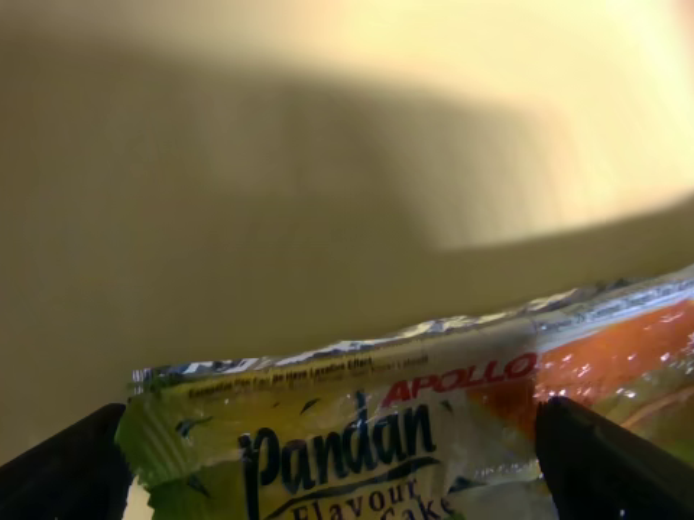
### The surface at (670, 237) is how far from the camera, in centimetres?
roughly 10 centimetres

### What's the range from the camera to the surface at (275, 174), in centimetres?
roughly 9 centimetres

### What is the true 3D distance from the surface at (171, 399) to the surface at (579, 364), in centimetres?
roughly 8 centimetres

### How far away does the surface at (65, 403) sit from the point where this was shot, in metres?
roughly 0.09 metres

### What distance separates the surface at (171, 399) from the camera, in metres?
roughly 0.08 metres

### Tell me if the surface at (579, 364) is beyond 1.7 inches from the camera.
yes

